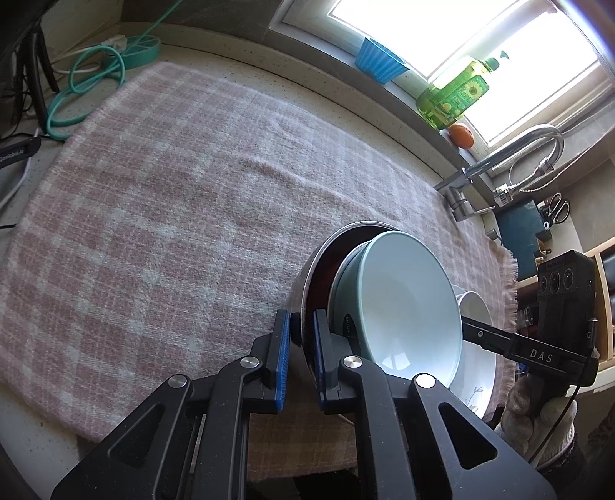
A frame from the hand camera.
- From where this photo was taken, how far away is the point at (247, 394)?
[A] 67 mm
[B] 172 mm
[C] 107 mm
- [A]
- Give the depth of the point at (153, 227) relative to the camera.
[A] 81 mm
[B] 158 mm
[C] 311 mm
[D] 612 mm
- [B]
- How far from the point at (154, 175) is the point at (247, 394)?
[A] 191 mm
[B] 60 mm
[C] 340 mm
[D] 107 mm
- [A]
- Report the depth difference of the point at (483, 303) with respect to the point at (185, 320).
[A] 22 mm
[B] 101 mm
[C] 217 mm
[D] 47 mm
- [B]
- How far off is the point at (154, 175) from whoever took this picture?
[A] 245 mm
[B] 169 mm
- [B]
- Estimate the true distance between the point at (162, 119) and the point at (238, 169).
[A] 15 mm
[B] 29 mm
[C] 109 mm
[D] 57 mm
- [C]
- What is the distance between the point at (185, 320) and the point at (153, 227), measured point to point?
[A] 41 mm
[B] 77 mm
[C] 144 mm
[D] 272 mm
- [B]
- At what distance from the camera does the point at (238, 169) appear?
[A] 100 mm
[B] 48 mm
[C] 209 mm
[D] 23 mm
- [C]
